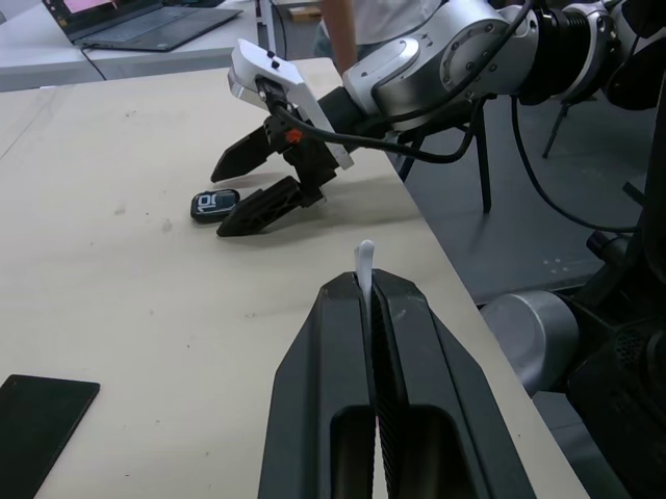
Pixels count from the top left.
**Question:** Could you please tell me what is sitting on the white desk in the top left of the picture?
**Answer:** It is an open laptop.

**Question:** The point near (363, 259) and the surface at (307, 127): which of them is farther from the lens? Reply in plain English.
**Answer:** Comparing how far the point near (363, 259) and the surface at (307, 127) are from the camera, the farther is the surface at (307, 127).

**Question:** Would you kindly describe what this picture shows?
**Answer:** A robot arm's black gripper reaches to a small dark device with a lit display on a pale tabletop, while another black gripper in the foreground holds something thin and white.

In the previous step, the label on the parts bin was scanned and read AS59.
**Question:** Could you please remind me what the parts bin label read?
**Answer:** The parts bin label read AS59.

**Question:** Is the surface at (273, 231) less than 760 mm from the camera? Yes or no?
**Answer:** yes

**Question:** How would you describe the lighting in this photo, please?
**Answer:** Bright and fairly even.

